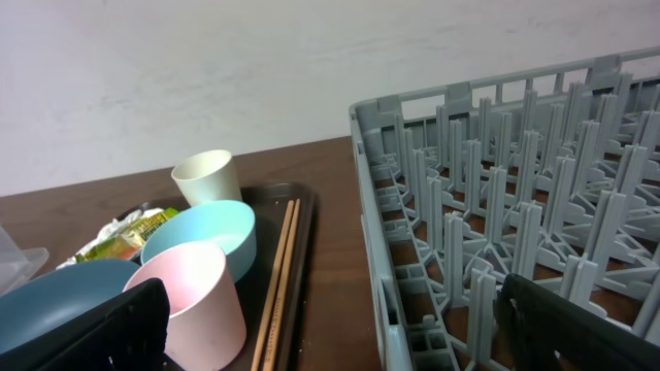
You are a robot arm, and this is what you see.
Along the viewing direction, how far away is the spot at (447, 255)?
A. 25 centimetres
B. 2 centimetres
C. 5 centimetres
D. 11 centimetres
A. 25 centimetres
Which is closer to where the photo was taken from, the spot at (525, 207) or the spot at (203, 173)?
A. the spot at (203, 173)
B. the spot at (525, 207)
B. the spot at (525, 207)
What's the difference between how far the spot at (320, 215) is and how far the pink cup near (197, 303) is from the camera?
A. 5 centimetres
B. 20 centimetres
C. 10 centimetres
B. 20 centimetres
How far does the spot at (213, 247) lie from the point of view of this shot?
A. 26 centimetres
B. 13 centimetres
A. 26 centimetres
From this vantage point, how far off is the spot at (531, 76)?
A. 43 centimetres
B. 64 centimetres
A. 43 centimetres
